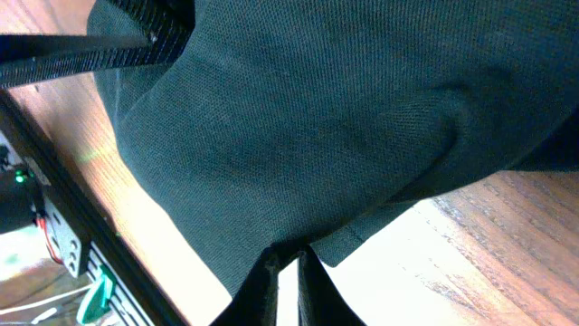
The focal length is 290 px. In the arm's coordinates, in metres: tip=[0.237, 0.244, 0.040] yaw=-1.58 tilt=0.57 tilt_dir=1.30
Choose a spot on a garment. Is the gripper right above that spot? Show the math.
Garment: pixel (335, 108)
Where the gripper would land: (297, 258)
Gap right in the image: about 0.003 m
Gap up in the image: about 0.049 m
Image right, in the arm's axes = (cos(yaw), sin(yaw)) = (cos(-1.58), sin(-1.58)) = (-0.009, -1.000)
Image up, in the arm's axes = (-sin(yaw), cos(yaw)) = (1.000, -0.009)
Move = gap right * image right + gap up * image up = 0.003 * (-0.009, -1.000) + 0.049 * (1.000, -0.009) = (0.049, -0.003) m
Target = tip + move = (0.237, 0.244) + (0.049, -0.003) = (0.286, 0.241) m
Distance to move = sqrt(0.049^2 + (-0.003)^2) = 0.049 m
Lined up (within 0.02 m)? 0.049 >= 0.02, so no
